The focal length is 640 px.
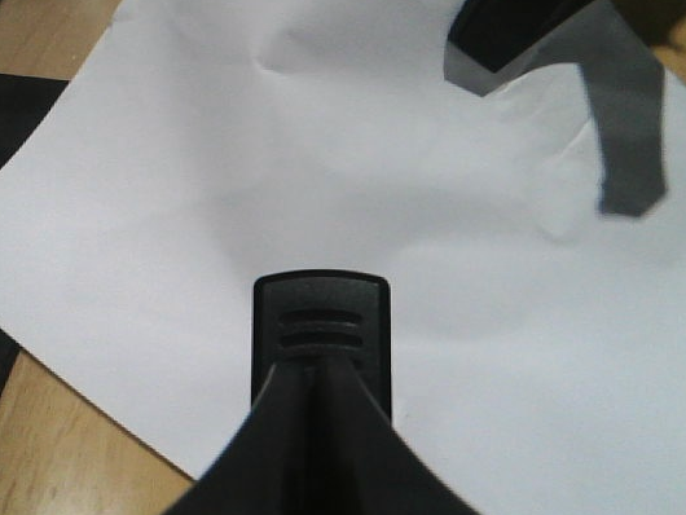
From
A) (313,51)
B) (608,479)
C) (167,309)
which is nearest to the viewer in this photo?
(608,479)

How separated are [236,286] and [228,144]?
0.205ft

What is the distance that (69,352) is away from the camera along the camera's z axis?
0.236 meters

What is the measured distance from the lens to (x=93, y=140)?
25.8 cm

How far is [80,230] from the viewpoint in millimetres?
245

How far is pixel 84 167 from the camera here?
0.253 meters

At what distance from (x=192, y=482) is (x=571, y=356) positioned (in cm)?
13.9

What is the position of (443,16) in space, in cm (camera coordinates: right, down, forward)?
(4.3, -10.5, 28.2)

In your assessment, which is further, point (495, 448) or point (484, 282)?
point (484, 282)

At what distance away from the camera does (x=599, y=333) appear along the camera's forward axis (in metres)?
0.239

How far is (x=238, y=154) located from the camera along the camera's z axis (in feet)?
0.894

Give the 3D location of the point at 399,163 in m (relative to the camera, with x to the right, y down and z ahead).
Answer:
(0.024, -0.041, 0.282)

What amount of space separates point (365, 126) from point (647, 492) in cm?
17.9

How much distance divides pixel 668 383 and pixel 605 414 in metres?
0.025

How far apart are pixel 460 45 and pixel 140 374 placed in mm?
180

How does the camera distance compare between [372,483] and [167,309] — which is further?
[167,309]

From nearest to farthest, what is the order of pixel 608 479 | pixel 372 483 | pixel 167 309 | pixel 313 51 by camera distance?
1. pixel 372 483
2. pixel 608 479
3. pixel 167 309
4. pixel 313 51

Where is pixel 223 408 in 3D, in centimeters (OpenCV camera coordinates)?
(-4.3, 5.4, 22.9)

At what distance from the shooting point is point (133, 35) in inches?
10.91

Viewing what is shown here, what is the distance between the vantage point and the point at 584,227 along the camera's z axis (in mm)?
262

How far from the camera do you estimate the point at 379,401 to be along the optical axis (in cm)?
14.0

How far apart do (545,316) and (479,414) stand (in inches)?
1.79
